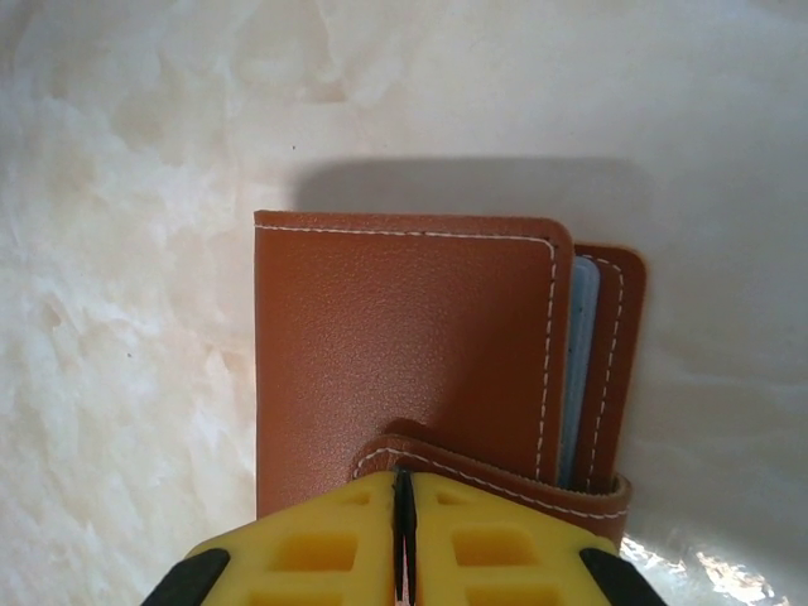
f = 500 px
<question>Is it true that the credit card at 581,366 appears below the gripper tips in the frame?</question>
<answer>No.</answer>
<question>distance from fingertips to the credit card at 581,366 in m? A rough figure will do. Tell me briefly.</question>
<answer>The separation between the fingertips and the credit card at 581,366 measures 0.04 meters.</answer>
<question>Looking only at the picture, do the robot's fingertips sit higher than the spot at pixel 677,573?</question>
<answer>Yes.</answer>
